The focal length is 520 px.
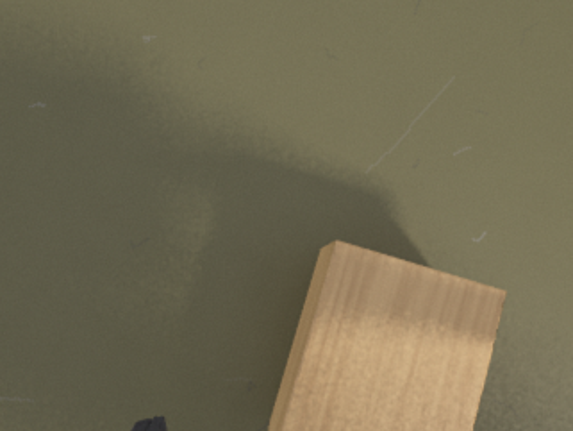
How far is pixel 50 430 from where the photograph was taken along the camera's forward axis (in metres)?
0.159

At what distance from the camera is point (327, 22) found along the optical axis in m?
0.173

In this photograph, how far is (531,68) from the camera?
172 millimetres

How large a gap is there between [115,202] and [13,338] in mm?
48

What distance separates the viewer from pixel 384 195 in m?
0.167

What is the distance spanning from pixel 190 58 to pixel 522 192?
11.7 centimetres

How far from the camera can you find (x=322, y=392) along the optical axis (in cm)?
11.5

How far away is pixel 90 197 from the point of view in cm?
16.6

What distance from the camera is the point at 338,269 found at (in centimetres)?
11.8

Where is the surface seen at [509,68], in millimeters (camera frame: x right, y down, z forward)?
(76, -50, 172)

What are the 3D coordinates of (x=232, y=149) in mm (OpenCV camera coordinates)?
(-16, -21, 168)

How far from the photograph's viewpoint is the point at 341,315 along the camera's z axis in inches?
4.59

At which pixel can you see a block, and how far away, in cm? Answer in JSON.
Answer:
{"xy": [382, 385], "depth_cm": 11.5}
